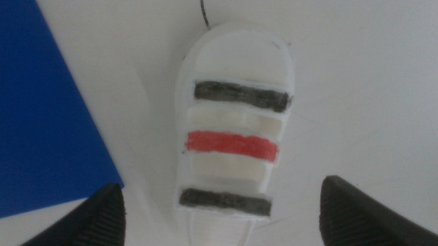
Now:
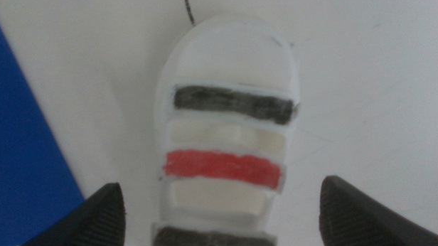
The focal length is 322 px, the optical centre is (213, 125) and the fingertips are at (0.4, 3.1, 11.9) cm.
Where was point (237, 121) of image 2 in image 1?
[243, 109]
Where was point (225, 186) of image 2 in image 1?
[234, 159]
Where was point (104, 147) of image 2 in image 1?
[132, 125]
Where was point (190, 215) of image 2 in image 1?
[207, 180]
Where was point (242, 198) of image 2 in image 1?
[246, 168]
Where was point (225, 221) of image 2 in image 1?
[233, 185]
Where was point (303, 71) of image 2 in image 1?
[299, 65]
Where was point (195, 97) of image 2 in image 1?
[210, 90]
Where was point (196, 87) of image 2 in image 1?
[212, 82]
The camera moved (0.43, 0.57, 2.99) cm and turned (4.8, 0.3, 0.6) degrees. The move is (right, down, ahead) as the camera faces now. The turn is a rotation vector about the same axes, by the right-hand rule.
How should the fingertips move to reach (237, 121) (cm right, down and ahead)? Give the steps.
In image 1: (243, 109)
Lens distortion: small
With the camera's turn undone = (243, 109) rotated by (-4.8, -0.3, -0.6) degrees = (241, 136)
Disparity in y = 136 - 121 = 15 px
Pixels from centre = 136 - 125 = 11 px
Depth = (focal length × move down - pixels from centre × move ahead) / disparity = (322 × 0.57 - 11 × 2.99) / 15 = (183.54 - 32.89) / 15 = 150.65 / 15 = 10.0 cm
Right of the camera = (x - centre x) × depth / focal length = (237 - 213) × 10.0 / 322 = 0.7 cm
Down from the camera = (y - centre y) × depth / focal length = (121 - 125) × 10.0 / 322 = -0.1 cm
From the fingertips = (right, down, depth) - fingertips = (0.7, -0.1, 10.0) - (0.4, 3.1, 11.9) = (0.3, -3.2, -1.9) cm
Between the fingers? no
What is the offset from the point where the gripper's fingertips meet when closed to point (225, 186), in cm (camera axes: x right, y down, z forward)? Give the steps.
In image 1: (234, 159)
Lens distortion: small
With the camera's turn undone = (234, 159) rotated by (-4.8, -0.3, -0.6) degrees = (233, 186)
Disparity in x = 233 - 225 = 8 px, too small to triangulate
Depth by eye ≈ 10.3 cm
Right of the camera = (x - centre x) × depth / focal length = (225 - 213) × 10.3 / 322 = 0.4 cm
Down from the camera = (y - centre y) × depth / focal length = (186 - 125) × 10.3 / 322 = 2.0 cm
From the fingertips = (right, down, depth) - fingertips = (0.4, 2.0, 10.3) - (0.4, 3.1, 11.9) = (0.0, -1.1, -1.6) cm
Between the fingers? maybe
